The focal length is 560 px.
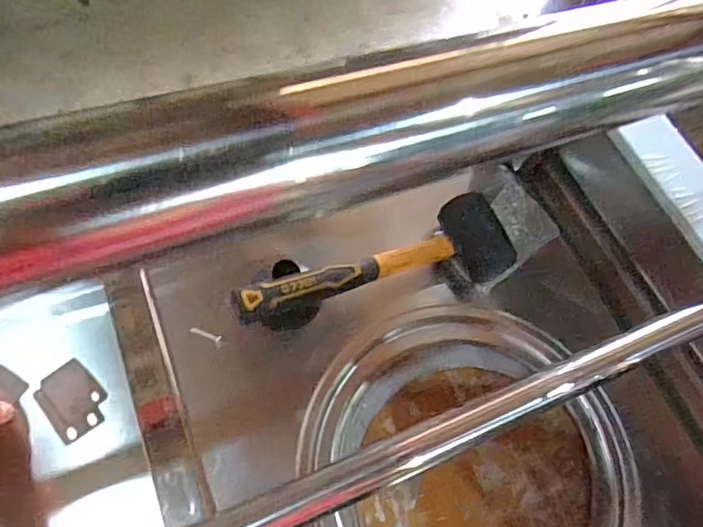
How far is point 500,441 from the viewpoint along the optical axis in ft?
2.012

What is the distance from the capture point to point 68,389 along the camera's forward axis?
554 millimetres

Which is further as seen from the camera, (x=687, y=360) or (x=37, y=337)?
(x=687, y=360)

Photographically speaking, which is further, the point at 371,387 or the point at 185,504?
the point at 371,387

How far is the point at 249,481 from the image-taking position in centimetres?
52.6

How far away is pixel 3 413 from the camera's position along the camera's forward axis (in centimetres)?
52.2

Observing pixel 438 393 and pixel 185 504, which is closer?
pixel 185 504

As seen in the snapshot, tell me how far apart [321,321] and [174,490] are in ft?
0.735

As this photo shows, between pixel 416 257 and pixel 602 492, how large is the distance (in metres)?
0.321

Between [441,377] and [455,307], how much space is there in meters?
0.092

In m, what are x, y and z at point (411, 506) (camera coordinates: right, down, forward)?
(0.062, 0.248, 0.573)

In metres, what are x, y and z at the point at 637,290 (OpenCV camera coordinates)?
(0.355, 0.033, 0.678)

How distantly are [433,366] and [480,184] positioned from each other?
25.0cm

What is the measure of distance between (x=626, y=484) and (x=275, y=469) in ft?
1.213

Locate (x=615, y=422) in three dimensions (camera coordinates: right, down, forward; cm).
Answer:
(29.3, 17.6, 60.8)

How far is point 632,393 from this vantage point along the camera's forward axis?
727mm

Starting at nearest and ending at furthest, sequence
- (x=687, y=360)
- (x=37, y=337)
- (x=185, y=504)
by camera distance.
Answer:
(x=185, y=504) → (x=37, y=337) → (x=687, y=360)

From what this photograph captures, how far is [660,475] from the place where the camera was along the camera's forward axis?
0.686 metres

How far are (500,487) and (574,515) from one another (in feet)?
0.264

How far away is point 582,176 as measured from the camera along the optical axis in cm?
78.8

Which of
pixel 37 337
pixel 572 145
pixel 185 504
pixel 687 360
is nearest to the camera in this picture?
pixel 185 504

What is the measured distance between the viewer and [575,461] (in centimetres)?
60.1

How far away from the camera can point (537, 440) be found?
0.616 m
